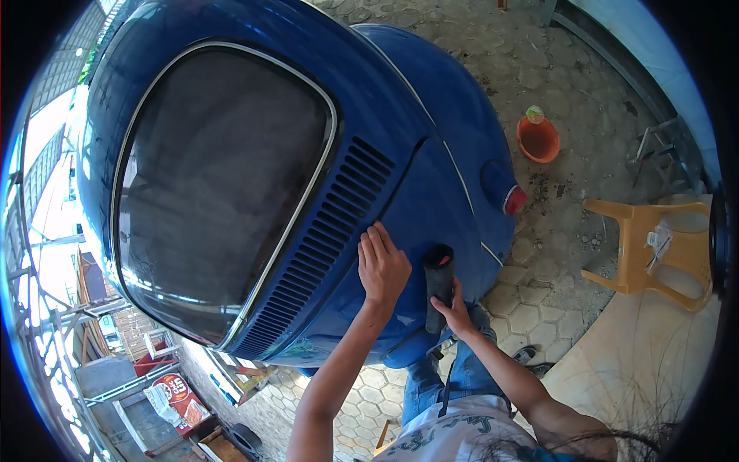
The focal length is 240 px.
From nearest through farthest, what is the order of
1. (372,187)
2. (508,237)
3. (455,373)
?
(372,187) < (455,373) < (508,237)

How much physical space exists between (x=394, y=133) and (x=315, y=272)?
0.944ft

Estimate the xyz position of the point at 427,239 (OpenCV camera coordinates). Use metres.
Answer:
(0.131, -0.003, 0.502)

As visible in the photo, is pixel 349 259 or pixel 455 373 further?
pixel 455 373

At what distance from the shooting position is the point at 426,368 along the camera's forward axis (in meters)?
0.826

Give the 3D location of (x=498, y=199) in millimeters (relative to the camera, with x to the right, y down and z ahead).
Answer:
(390, -122, 618)

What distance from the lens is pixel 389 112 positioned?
39.2 cm

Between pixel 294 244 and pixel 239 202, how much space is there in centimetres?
13.9

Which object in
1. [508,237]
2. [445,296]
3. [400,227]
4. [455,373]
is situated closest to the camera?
[400,227]

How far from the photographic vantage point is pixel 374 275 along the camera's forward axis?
38.0cm

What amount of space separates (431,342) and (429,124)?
60.3 centimetres

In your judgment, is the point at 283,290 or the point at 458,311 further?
the point at 458,311

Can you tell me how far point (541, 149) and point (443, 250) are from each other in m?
0.897

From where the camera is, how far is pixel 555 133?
31.98 inches

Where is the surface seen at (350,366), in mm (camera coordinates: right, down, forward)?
(-27, 201, 338)

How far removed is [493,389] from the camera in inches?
16.75

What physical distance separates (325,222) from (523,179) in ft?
3.763

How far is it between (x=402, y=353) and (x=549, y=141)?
46.15 inches

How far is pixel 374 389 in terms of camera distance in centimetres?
151.6

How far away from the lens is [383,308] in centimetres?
38.9

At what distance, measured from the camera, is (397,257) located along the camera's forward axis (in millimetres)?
382

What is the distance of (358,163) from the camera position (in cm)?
36.7
